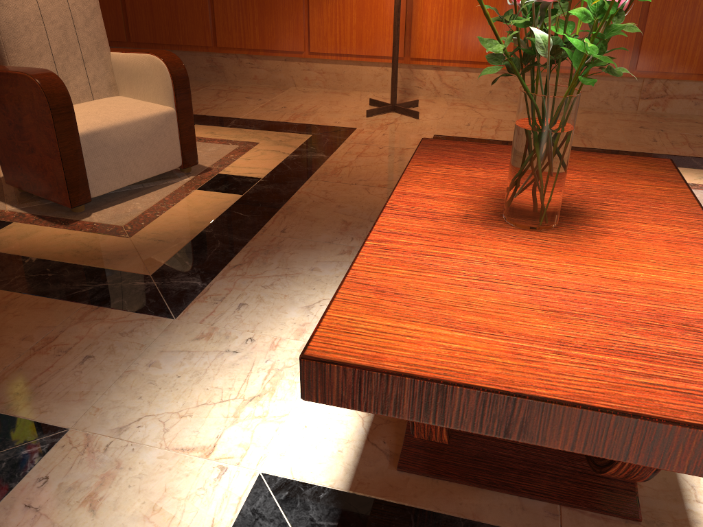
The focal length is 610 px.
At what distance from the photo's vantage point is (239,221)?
2.61 m

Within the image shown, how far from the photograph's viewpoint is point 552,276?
3.67 ft

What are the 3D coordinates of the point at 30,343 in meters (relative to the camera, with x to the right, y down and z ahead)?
(-0.95, 0.31, 1.81)

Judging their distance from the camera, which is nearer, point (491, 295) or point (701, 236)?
point (491, 295)

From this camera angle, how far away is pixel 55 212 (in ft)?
8.77

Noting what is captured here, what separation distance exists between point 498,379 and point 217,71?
476 cm

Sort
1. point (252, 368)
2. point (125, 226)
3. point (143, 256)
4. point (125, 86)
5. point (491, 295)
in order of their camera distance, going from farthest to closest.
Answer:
1. point (125, 86)
2. point (125, 226)
3. point (143, 256)
4. point (252, 368)
5. point (491, 295)

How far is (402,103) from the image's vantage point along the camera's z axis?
4.33m

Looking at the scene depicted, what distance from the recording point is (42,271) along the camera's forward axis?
2200mm

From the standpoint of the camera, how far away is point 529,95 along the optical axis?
1.19 metres

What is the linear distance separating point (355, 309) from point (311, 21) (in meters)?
4.11

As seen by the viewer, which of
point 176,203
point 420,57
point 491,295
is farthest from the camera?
point 420,57

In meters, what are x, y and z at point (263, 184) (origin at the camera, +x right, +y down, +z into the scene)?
(-0.44, -0.27, 3.01)

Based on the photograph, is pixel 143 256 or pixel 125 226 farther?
pixel 125 226

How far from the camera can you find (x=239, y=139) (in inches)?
145

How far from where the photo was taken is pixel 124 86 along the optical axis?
3071 millimetres

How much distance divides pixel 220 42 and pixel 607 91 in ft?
9.92

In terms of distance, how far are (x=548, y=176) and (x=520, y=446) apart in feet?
2.08

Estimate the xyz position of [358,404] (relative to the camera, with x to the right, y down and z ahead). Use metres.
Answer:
(0.01, 0.25, 0.91)

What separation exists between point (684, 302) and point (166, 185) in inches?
96.8

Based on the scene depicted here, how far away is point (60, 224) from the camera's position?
8.41 feet

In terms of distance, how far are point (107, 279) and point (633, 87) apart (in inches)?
151

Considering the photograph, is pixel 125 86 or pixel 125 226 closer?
pixel 125 226
